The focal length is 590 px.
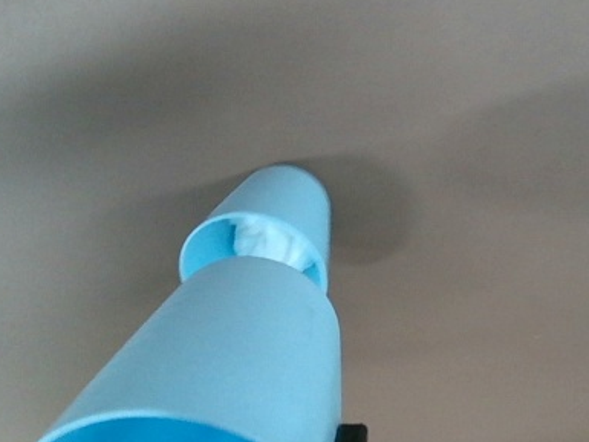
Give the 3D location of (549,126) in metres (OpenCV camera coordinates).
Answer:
(0.144, -0.054, 0.320)

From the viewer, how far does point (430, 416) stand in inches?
17.76

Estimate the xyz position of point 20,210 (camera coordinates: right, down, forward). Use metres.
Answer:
(-0.181, -0.007, 0.422)

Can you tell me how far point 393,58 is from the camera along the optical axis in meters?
0.321

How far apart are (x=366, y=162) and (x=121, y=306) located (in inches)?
8.46

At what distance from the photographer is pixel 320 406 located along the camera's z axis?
14.6cm

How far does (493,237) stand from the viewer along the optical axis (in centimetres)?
36.3

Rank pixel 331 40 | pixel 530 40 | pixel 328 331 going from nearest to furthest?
pixel 328 331 < pixel 530 40 < pixel 331 40

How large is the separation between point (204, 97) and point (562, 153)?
0.689 feet

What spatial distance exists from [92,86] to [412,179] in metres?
0.196

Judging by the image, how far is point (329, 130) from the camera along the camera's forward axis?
1.148ft

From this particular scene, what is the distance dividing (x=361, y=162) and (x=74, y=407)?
0.250m

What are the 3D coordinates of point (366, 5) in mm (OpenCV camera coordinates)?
(38, -113, 311)

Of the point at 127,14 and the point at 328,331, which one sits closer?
the point at 328,331

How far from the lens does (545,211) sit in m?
0.347

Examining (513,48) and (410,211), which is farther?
(410,211)

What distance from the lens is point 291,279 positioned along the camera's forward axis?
185mm

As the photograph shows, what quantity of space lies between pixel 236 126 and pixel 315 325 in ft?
0.684

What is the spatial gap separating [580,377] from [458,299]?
0.373 feet

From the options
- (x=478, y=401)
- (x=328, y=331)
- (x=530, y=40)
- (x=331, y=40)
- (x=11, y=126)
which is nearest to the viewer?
(x=328, y=331)

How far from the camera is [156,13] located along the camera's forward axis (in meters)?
0.335

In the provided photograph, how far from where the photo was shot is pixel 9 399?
0.518 m

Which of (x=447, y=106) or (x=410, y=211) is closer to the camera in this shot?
(x=447, y=106)
